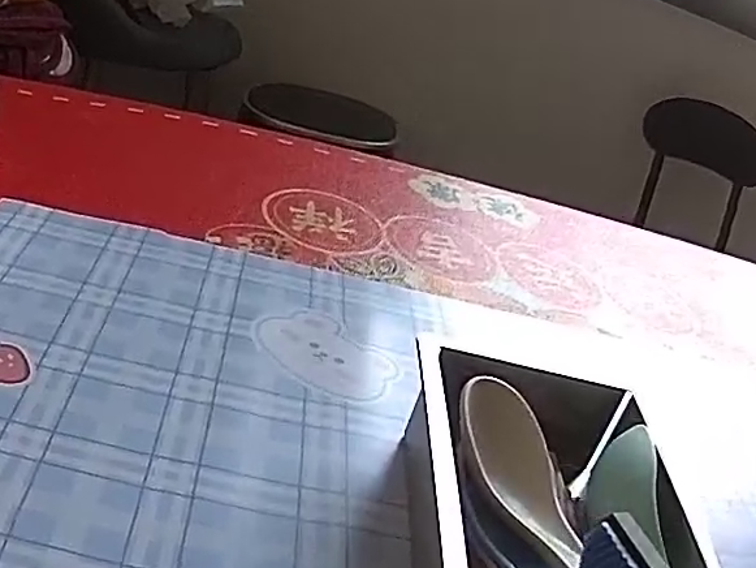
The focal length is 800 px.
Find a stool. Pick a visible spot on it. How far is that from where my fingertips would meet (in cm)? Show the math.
Where the fingertips would meet: at (281, 511), depth ≈ 13.1 cm
Stool: at (292, 108), depth ≈ 113.0 cm
Forward = object depth - fingertip depth = 113.0 - 13.1 = 99.9 cm
Right of the fingertips ≈ 1.4 cm
Down from the fingertips ≈ -31.2 cm
Total distance = sqrt(forward^2 + right^2 + down^2) = sqrt(99.9^2 + 1.4^2 + (-31.2)^2) = 104.7 cm
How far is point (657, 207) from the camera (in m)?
1.277
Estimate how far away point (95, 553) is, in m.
0.220
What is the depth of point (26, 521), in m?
0.223
